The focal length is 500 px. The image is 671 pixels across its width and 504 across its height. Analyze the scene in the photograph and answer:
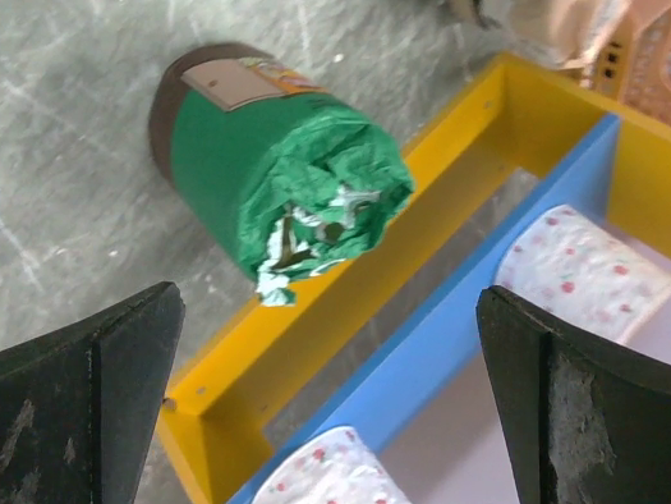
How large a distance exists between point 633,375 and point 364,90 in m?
0.377

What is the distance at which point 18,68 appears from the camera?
0.260 m

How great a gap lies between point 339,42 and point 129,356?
0.323 m

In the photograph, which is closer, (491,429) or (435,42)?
(435,42)

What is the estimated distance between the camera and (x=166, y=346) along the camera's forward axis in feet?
0.448

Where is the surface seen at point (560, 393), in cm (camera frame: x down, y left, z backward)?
(2.7, -4.3, -9.6)

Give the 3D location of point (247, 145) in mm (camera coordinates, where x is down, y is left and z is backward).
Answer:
(-54, 44, -252)

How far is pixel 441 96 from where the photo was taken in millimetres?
491

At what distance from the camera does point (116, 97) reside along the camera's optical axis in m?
0.300

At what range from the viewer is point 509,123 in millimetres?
574

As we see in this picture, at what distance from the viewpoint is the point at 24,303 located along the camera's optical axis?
1.141 ft

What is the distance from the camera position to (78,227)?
1.106 ft

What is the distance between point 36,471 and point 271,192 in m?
0.183

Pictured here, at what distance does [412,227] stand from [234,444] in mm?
313

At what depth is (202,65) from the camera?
0.966 ft

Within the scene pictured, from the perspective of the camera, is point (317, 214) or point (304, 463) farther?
point (304, 463)

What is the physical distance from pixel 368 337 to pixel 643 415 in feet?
2.123

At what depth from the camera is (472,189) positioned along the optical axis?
61.7cm

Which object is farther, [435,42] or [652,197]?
[652,197]

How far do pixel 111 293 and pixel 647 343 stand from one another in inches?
24.74

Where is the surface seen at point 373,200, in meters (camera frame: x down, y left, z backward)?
(-0.030, -0.022, -0.288)

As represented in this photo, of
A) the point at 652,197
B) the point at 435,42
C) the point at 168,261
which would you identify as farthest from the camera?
the point at 652,197

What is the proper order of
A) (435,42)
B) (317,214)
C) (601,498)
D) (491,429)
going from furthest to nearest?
1. (491,429)
2. (435,42)
3. (317,214)
4. (601,498)
